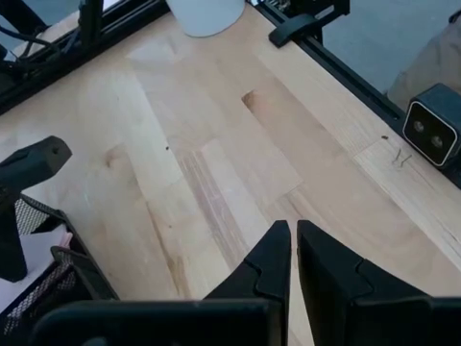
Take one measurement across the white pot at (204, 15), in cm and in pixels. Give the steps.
Actual size ~ 8.2 cm
Edges: (176, 18), (238, 18)
Size in the image = 238 - 176 = 62 px
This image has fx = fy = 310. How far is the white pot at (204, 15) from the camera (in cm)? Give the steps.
Distance = focal length * actual size / size in the image = 310 * 8.2 / 62 = 41.0 cm
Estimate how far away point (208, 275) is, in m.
0.255
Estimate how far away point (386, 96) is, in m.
0.291
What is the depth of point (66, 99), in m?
0.437
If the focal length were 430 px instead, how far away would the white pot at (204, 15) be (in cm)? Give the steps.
Distance = focal length * actual size / size in the image = 430 * 8.2 / 62 = 56.9 cm
